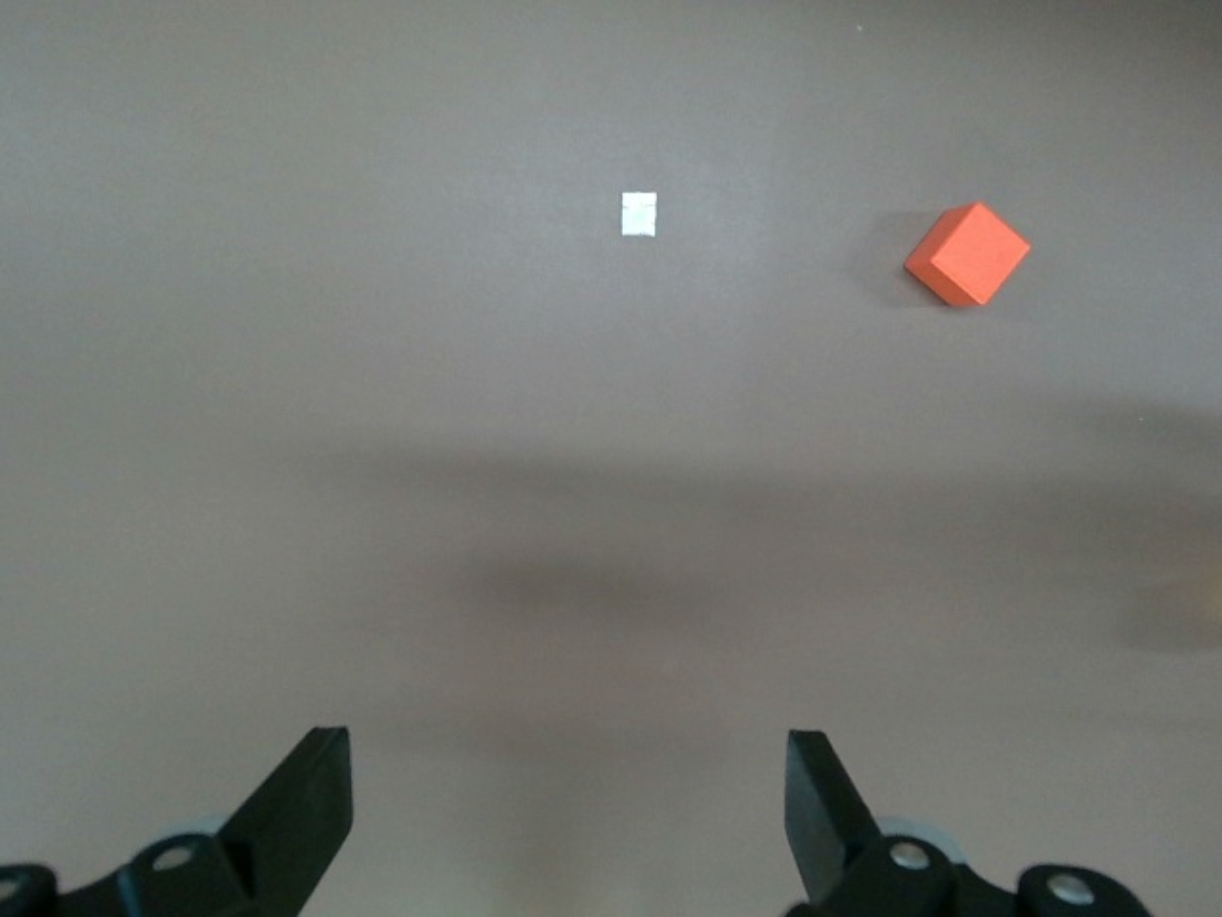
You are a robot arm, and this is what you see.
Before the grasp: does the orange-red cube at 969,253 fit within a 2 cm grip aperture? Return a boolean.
False
